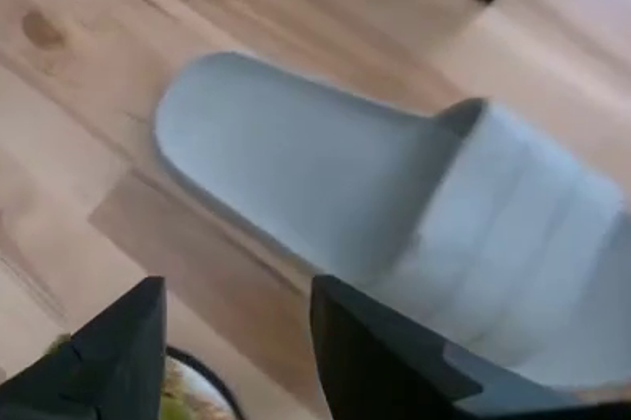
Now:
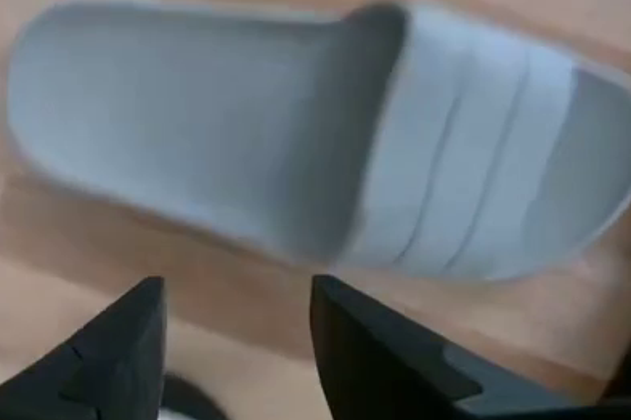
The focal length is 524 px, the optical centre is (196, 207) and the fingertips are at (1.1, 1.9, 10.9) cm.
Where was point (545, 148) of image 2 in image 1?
[586, 251]
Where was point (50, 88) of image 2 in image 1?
[192, 109]
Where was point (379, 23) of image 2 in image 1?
[457, 122]
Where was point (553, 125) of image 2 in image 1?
[597, 232]
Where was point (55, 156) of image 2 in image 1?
[180, 154]
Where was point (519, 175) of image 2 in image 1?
[560, 268]
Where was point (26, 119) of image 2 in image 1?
[168, 124]
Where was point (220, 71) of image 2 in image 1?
[324, 137]
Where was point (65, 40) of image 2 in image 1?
[215, 80]
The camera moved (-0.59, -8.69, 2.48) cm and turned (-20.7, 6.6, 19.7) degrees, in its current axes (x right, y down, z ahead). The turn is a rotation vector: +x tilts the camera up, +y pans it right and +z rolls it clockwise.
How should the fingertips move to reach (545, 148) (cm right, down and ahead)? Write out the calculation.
In image 1: (586, 251)
Lens distortion: small
With the camera's turn undone = (586, 251) rotated by (20.7, -6.6, -19.7) degrees = (486, -62)
Shift in y = -62 - 148 = -210 px
Pixels from centre = -62 - 207 = -269 px
Depth = (focal length * move down - pixels from centre * move ahead) / shift = (524 * (-8.69) - (-269) * 2.48) / (-210) = (-4553.56 - (-667.12)) / (-210) = -3886.44 / (-210) = 18.5 cm
Right of the camera ≈ 12.5 cm
Down from the camera ≈ -2.1 cm
From the fingertips = (right, down, depth) - fingertips = (12.5, -2.1, 18.5) - (1.1, 1.9, 10.9) = (11.4, -4.0, 7.6) cm
Between the fingers? no
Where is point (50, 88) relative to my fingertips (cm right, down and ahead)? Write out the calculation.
In image 1: (192, 109)
Lens distortion: small
With the camera's turn undone = (192, 109) rotated by (20.7, -6.6, -19.7) degrees = (52, -90)
Shift in y = -90 - 88 = -178 px
Pixels from centre = -90 - 207 = -297 px
Depth = (focal length * move down - pixels from centre * move ahead) / shift = (524 * (-8.69) - (-297) * 2.48) / (-178) = (-4553.56 - (-736.56)) / (-178) = -3817 / (-178) = 21.4 cm
Right of the camera = (x - centre x) * depth / focal length = (50 - 196) * 21.4 / 524 = -6.0 cm
Down from the camera = (y - centre y) * depth / focal length = (88 - 207) * 21.4 / 524 = -4.9 cm
From the fingertips = (right, down, depth) - fingertips = (-6.0, -4.9, 21.4) - (1.1, 1.9, 10.9) = (-7.1, -6.8, 10.5) cm
Between the fingers? no
